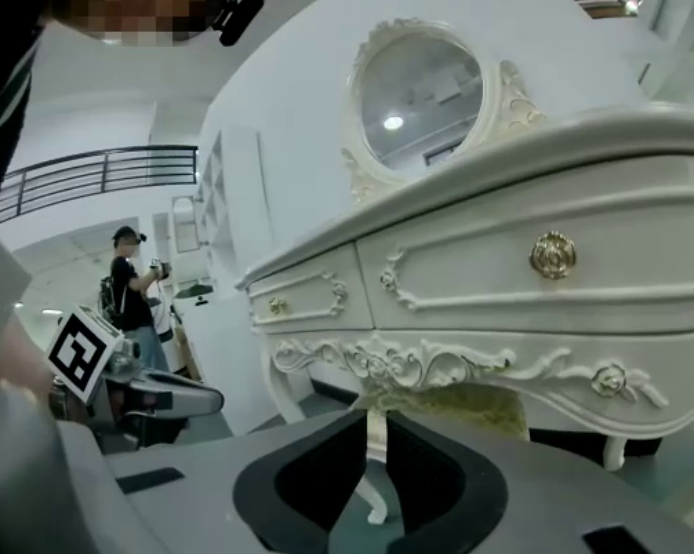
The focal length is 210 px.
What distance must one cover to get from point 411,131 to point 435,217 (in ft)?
1.936

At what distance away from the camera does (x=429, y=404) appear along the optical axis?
1.011 feet

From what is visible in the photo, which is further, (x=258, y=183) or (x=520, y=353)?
(x=258, y=183)

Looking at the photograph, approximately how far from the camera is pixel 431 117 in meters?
0.534

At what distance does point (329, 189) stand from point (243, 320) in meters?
0.806

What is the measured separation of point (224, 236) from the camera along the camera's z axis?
1.562 m

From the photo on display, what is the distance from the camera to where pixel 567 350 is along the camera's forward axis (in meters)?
0.096

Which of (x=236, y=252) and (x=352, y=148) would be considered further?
(x=236, y=252)

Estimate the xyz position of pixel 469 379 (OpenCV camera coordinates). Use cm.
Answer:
(11.9, 9.9, 16.5)

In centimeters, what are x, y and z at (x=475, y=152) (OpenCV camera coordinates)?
(9.0, -9.6, 12.8)

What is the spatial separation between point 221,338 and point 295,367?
2.669 feet

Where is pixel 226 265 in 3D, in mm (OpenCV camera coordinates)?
(-1019, -118, 1707)

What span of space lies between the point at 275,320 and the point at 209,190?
5.754ft

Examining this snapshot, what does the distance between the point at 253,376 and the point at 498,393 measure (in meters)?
1.182

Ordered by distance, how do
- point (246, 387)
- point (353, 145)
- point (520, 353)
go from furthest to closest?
point (246, 387) → point (353, 145) → point (520, 353)

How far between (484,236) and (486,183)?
0.041 metres

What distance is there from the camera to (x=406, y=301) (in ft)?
0.716

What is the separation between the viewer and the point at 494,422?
0.217m

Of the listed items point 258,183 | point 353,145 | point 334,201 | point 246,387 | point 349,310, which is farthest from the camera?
point 258,183

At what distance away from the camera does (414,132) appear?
57.9 centimetres

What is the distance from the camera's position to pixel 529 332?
0.122 metres

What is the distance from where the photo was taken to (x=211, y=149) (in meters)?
1.357

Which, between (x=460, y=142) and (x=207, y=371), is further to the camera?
(x=207, y=371)
